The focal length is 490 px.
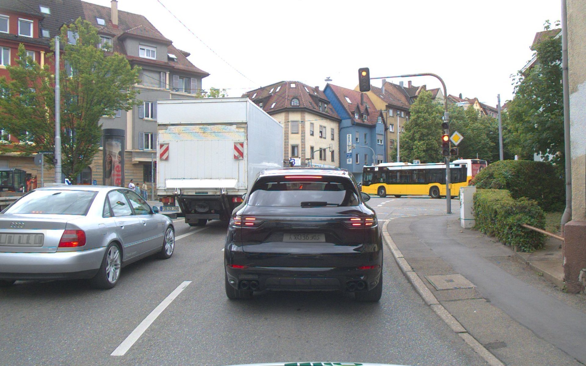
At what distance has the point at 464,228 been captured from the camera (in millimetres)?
12806

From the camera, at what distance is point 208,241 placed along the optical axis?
39.8ft

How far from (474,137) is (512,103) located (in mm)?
55208

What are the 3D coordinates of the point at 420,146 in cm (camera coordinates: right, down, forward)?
(1568, -408, 6297)

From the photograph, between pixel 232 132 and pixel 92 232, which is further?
pixel 232 132

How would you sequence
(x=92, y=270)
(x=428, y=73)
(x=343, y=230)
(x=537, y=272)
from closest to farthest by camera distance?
(x=343, y=230)
(x=92, y=270)
(x=537, y=272)
(x=428, y=73)

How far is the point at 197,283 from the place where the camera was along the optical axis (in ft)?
23.5

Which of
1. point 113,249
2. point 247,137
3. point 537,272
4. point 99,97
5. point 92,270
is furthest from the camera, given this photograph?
point 99,97

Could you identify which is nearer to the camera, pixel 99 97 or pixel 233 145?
pixel 233 145

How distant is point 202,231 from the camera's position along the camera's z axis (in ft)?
46.2

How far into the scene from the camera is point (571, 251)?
20.7ft

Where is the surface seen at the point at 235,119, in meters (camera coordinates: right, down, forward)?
(-1.66, -1.55, 13.18)

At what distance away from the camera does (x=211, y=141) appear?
43.4 ft

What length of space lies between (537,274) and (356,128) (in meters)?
72.5

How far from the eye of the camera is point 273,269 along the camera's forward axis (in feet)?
18.3

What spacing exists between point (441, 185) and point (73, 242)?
124 feet

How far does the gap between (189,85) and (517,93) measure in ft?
152

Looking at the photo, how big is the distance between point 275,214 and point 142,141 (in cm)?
5000

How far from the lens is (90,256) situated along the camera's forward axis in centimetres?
620

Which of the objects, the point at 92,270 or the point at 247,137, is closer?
the point at 92,270

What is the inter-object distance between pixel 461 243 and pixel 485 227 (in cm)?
177

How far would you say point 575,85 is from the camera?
6315mm

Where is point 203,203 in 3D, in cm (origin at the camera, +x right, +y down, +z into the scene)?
(-255, 60, 1333)
